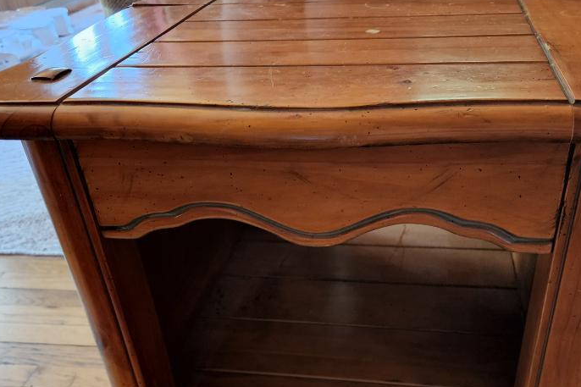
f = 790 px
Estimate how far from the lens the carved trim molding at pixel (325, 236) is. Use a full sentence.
The carved trim molding at pixel (325, 236) lies at roughly 67.5 cm from the camera.
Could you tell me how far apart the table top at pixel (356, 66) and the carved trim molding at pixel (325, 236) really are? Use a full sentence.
Between the table top at pixel (356, 66) and the carved trim molding at pixel (325, 236), the distance is 15.0 cm.
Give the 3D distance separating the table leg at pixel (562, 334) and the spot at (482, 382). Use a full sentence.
distance from the table leg at pixel (562, 334) to the spot at (482, 382) is roughly 21.6 cm
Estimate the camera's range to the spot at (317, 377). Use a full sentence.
The range from the camera to the spot at (317, 377) is 92.4 cm.
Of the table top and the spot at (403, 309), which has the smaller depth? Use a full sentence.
Between the table top and the spot at (403, 309), the one that comes first in depth is the table top.
